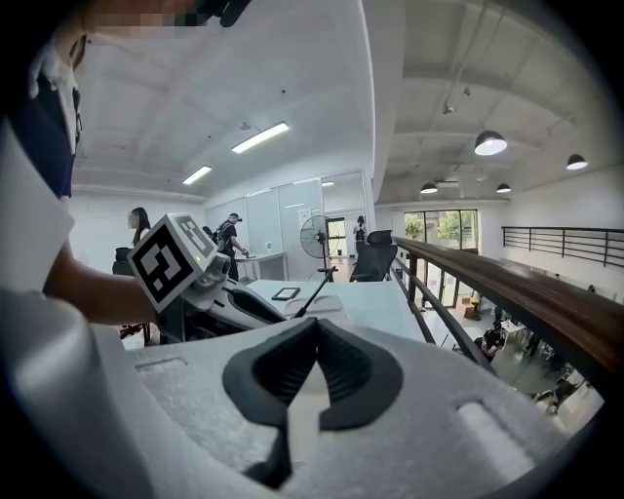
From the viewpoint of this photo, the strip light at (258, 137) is 1.97m away.
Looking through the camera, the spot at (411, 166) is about 3.96m away.
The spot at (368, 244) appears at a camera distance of 1.76m.
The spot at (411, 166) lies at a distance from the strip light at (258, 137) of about 4.62m.
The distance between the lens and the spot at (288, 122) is 2.43m.
